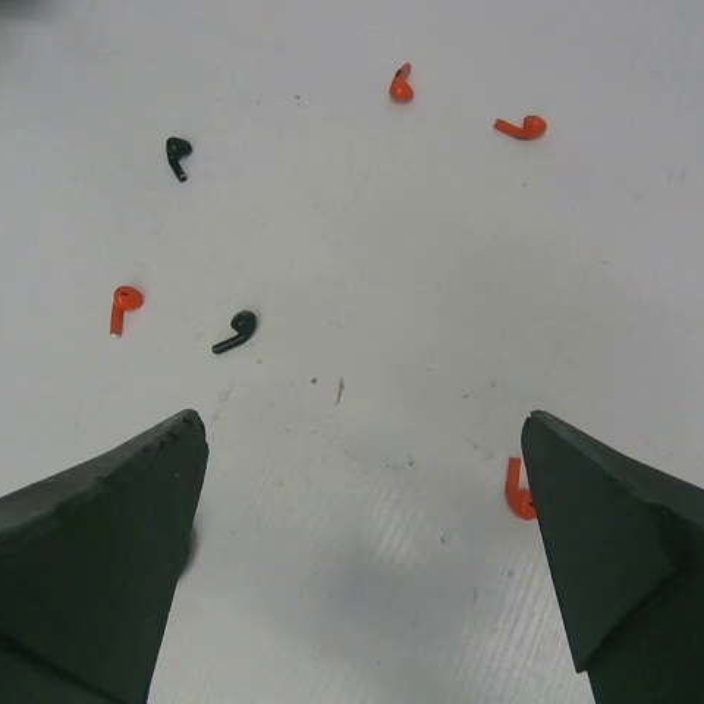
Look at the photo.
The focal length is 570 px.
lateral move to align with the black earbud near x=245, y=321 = left 7 cm
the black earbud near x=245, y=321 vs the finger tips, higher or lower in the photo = higher
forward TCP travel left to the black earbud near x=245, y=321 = 15 cm
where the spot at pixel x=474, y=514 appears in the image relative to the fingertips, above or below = below
